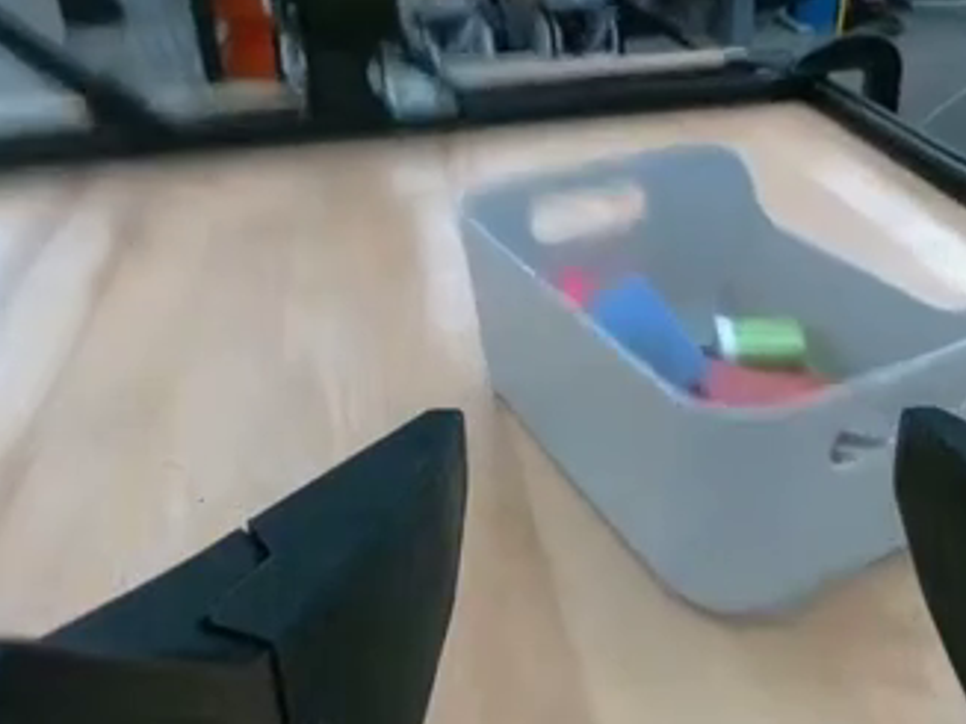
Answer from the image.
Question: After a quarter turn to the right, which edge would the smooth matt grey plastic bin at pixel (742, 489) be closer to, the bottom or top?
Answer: bottom

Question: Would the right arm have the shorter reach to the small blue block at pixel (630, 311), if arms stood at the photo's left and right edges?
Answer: yes

